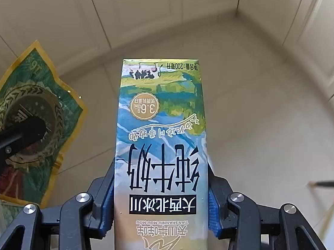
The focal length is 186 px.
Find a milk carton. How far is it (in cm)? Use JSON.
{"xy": [159, 158], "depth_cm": 9.0}
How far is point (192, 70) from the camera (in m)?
0.110
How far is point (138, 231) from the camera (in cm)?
7.7
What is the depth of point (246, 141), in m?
0.742
